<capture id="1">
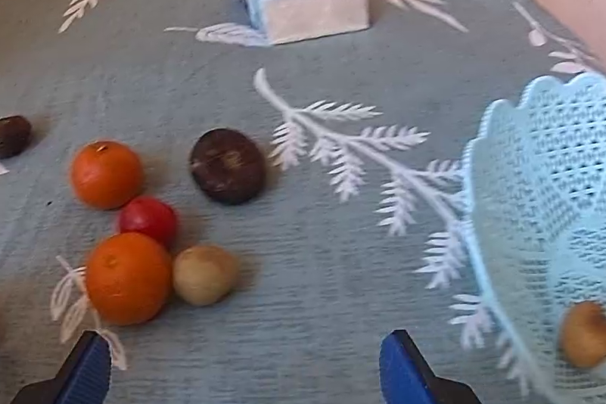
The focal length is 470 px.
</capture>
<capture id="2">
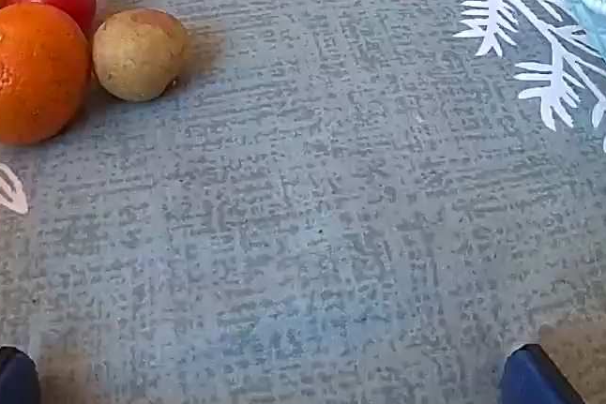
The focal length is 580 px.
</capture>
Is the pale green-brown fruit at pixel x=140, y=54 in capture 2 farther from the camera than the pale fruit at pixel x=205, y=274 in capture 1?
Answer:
No
